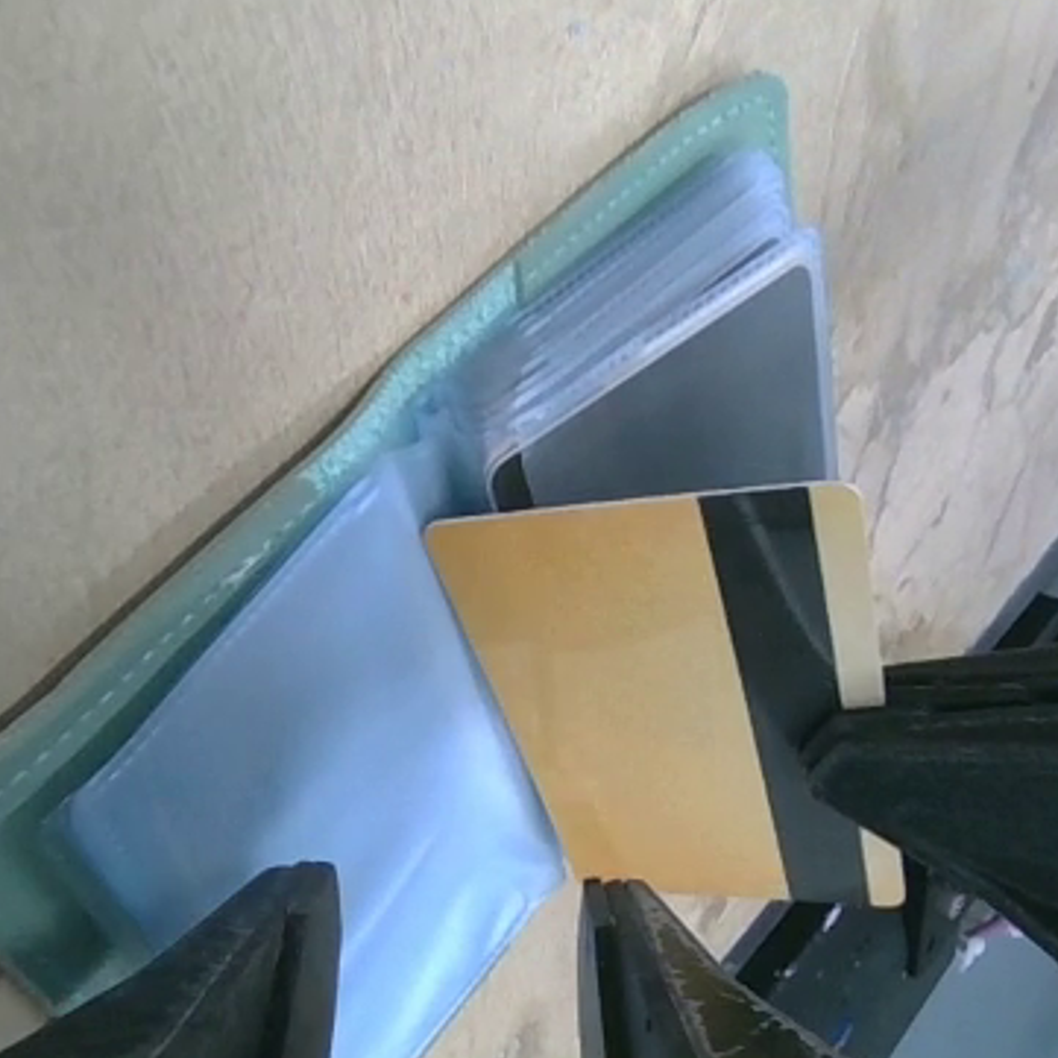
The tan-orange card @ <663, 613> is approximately 53 mm in width.
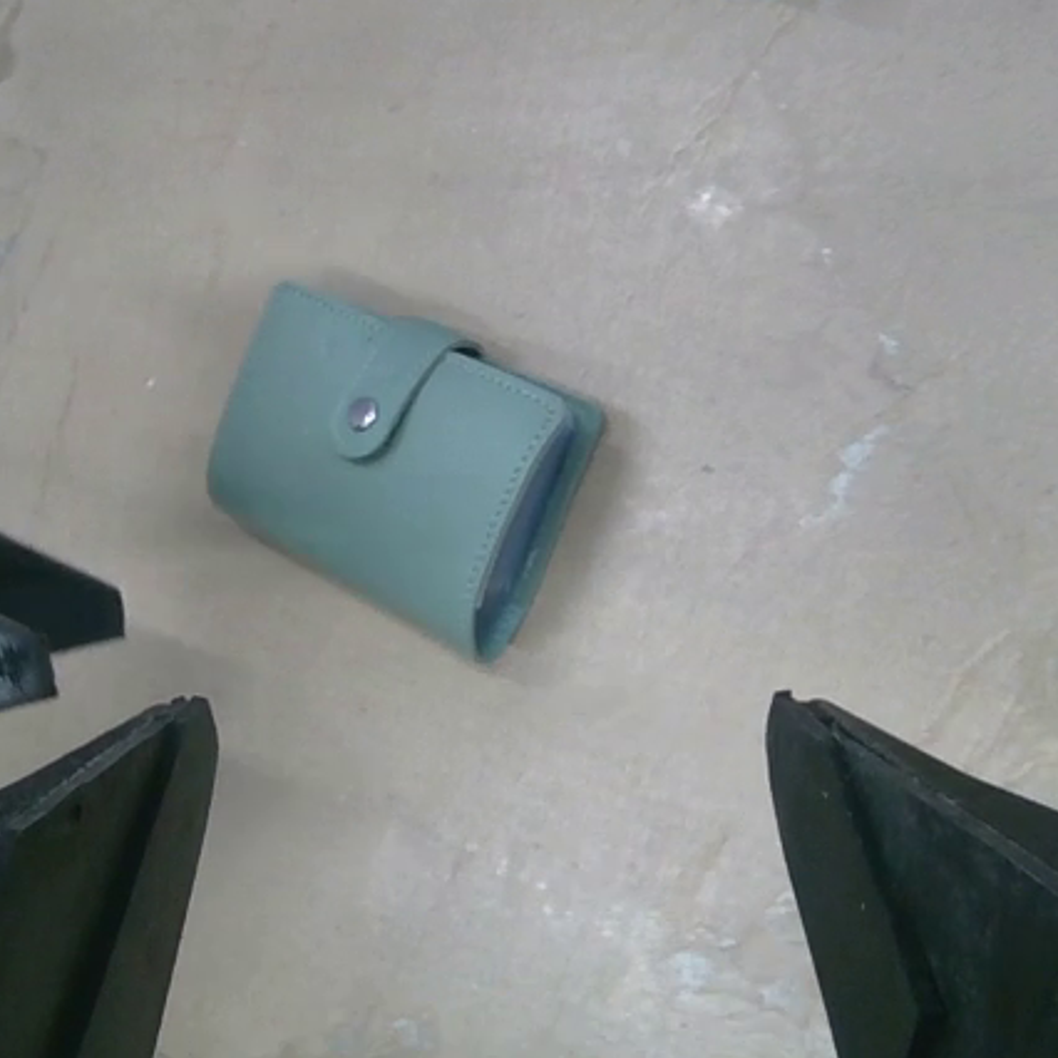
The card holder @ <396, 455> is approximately 74 mm in width.
